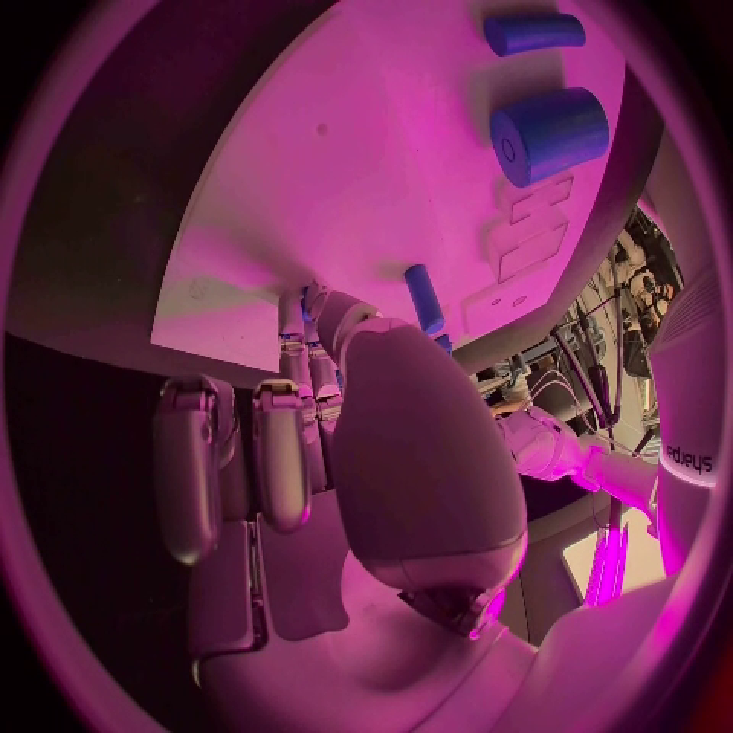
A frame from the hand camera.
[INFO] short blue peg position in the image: [426, 303]
